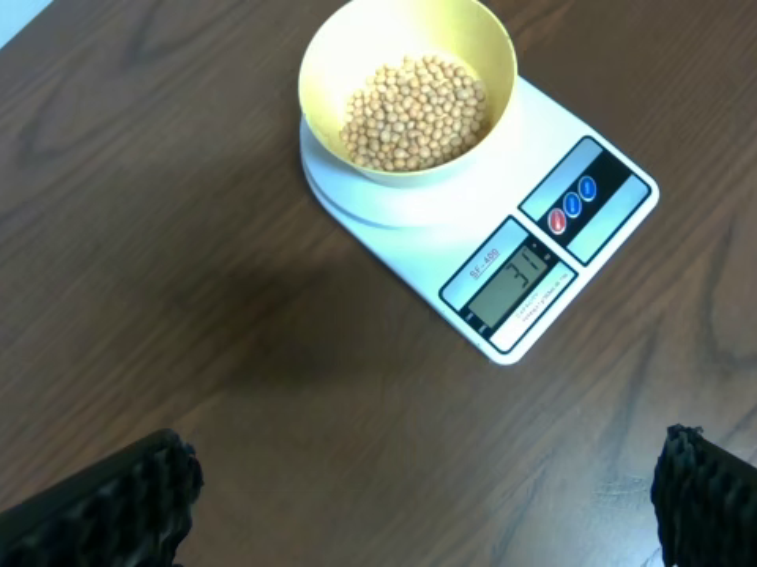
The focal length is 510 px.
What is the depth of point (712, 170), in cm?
33.4
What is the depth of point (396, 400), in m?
0.314
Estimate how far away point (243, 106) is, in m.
0.381
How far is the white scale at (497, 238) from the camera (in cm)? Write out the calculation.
Actual size ≈ 15.0 cm
Edge pixels: (389, 265), (542, 94)
Size in the image = √((542 - 389)² + (265 - 94)²) = 229 px
Distance from the camera = focal length × actual size / size in the image = 510 × 15.0 / 229 = 33.4 cm
